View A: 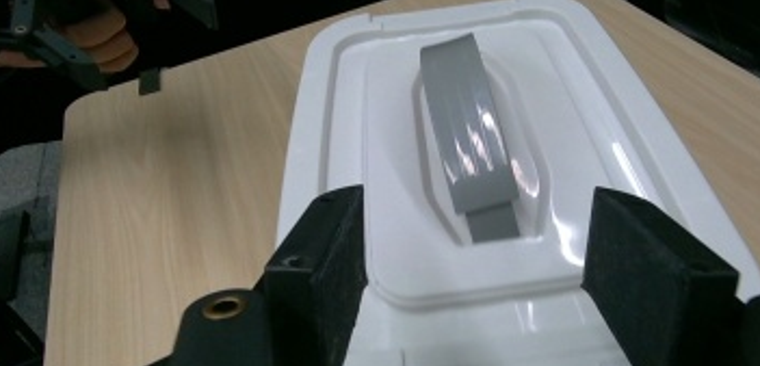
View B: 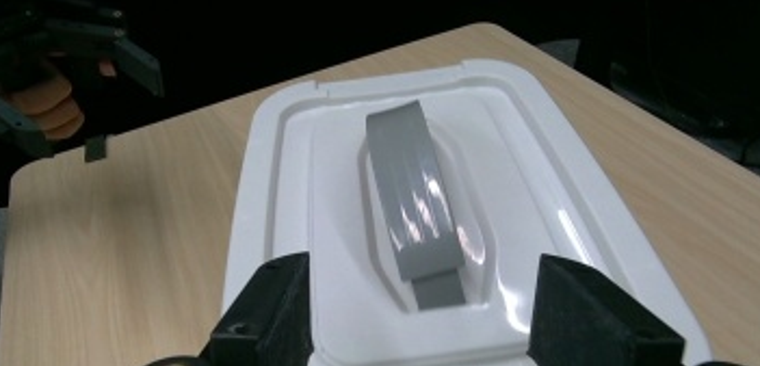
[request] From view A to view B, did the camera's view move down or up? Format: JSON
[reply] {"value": "up"}
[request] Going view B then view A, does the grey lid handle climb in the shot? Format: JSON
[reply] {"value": "yes"}
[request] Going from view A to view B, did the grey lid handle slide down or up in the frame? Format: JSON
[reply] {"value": "down"}
